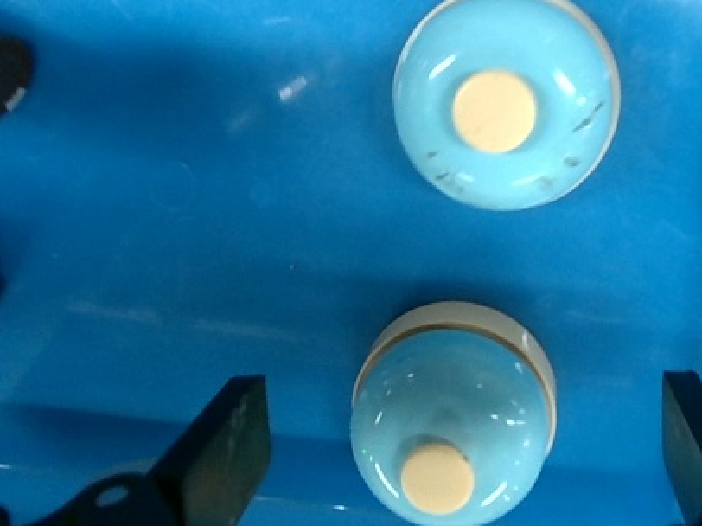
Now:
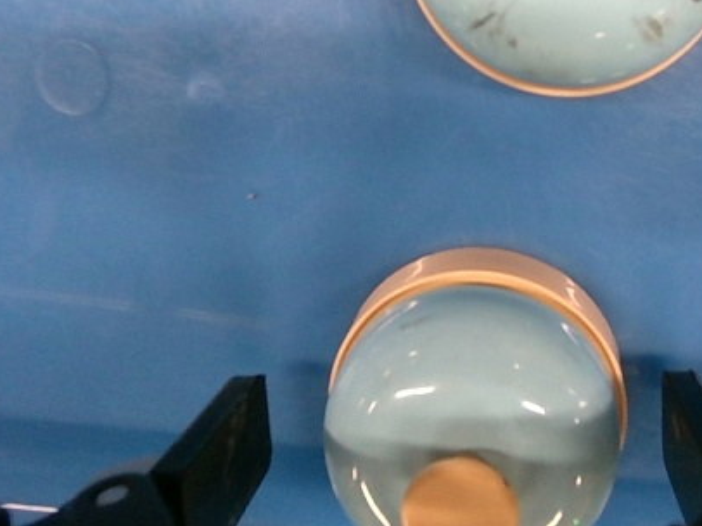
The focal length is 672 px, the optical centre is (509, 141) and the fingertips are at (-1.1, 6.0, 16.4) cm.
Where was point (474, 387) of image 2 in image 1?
[448, 398]
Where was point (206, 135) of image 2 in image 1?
[262, 225]
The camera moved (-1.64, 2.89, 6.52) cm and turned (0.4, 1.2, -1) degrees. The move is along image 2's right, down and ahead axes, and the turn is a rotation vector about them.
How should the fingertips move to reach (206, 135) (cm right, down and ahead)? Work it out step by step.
Same point in image 1: (262, 225)
Lens distortion: small
With the camera's turn undone = (262, 225) rotated by (-0.4, -1.2, 1) degrees = (244, 226)
Disparity in y = 226 − 135 = 91 px
Pixels from centre = 226 − 141 = 85 px
Depth = (focal length × move down − pixels from centre × move ahead) / disparity = (672 × 2.89 − 85 × 6.52) / 91 = (1942.08 − 554.2) / 91 = 1387.88 / 91 = 15.3 cm
Right of the camera = (x − centre x) × depth / focal length = (206 − 509) × 15.3 / 672 = -6.9 cm
Down from the camera = (y − centre y) × depth / focal length = (135 − 141) × 15.3 / 672 = -0.1 cm
From the fingertips = (right, down, depth) − fingertips = (-6.9, -0.1, 15.3) − (-1.1, 6.0, 16.4) = (-5.8, -6.1, -1.1) cm
Would the fingertips close on that exact spot? no
